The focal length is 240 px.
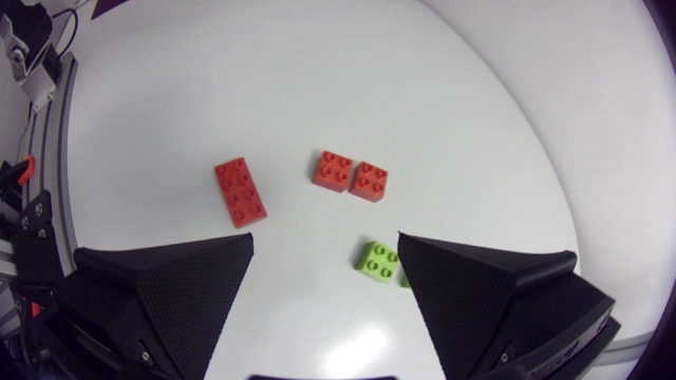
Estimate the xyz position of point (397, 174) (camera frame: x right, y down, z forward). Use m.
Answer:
(0.079, -0.003, 0.272)

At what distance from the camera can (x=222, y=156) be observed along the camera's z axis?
0.23 metres

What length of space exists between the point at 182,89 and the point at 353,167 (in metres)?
0.23

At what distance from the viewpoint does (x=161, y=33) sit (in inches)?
10.50

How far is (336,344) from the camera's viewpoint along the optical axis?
0.19 meters

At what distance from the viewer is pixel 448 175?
295 millimetres

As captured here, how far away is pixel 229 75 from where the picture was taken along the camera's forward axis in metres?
0.27

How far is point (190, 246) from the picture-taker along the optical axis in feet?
0.23

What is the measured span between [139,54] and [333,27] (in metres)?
0.32

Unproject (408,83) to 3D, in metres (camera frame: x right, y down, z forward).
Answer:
(0.124, -0.147, 0.343)

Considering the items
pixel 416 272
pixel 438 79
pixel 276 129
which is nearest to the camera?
pixel 416 272

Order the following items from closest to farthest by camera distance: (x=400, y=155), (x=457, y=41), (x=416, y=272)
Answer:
(x=416, y=272) → (x=400, y=155) → (x=457, y=41)

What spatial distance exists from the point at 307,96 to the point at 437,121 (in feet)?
0.64

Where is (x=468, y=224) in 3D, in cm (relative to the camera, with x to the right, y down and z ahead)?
(18.3, 6.1, 27.5)

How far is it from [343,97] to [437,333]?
277 mm

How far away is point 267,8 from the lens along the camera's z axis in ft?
1.11

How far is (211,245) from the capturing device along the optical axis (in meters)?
0.07

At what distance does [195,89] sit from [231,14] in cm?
18.4

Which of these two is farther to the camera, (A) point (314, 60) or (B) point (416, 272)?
(A) point (314, 60)

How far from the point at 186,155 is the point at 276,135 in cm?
9.9

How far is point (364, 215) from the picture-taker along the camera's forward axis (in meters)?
0.24

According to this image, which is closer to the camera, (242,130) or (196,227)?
(196,227)
